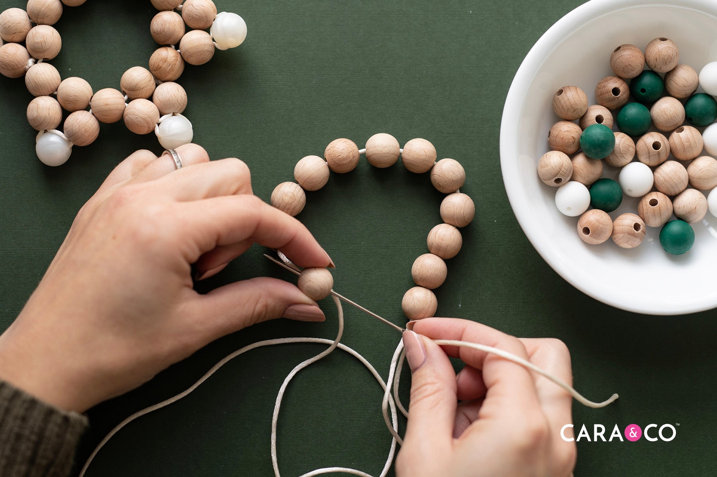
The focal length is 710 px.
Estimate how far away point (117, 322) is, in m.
0.252
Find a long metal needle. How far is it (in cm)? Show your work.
Position in the image: (341, 296)
Endpoints: (264, 254), (404, 330)
Size in the image = sqrt((404 - 264)**2 + (330 - 254)**2) = 159 px
Physical size ~ 6.8 cm
Depth = focal length * physical size / size in the image = 710 * 6.8 / 159 = 30.4 cm
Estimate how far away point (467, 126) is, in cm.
33.0
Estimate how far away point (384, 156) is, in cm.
31.6
